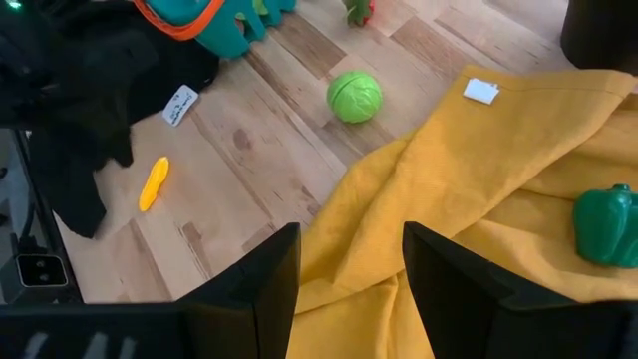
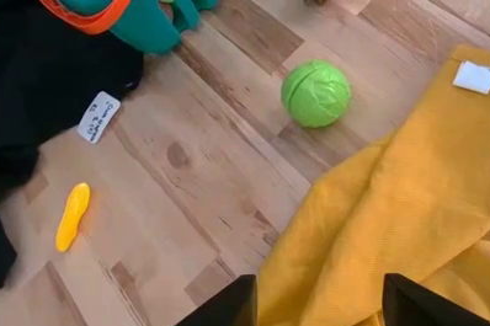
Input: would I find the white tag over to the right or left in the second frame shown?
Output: Left
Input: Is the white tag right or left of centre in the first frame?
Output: Left
